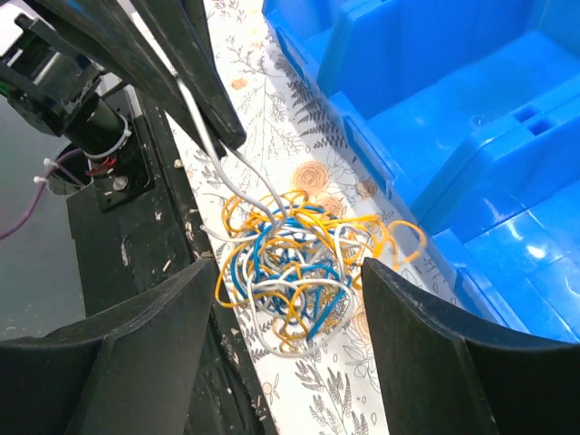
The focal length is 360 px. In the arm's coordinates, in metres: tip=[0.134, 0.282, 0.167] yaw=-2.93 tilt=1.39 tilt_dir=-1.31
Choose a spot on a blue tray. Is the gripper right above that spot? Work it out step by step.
Blue tray: at (451, 95)
Where the gripper would land: (341, 337)
Offset right in the picture ≈ 0.122 m
Offset up in the picture ≈ 0.216 m
Picture right, in the arm's axes = (cos(yaw), sin(yaw)) = (cos(-2.93), sin(-2.93)) = (-0.978, -0.210)
Picture up, in the arm's axes = (-sin(yaw), cos(yaw)) = (0.210, -0.978)
Move = offset right × picture right + offset up × picture up = 0.122 × (-0.978, -0.210) + 0.216 × (0.210, -0.978) = (-0.074, -0.237) m
Target = tip + move = (0.134, 0.282) + (-0.074, -0.237) = (0.060, 0.045) m
Length of the move = √((-0.074)² + (-0.237)²) = 0.248 m
Lined up (within 0.02 m)? 0.248 ≥ 0.02, so no
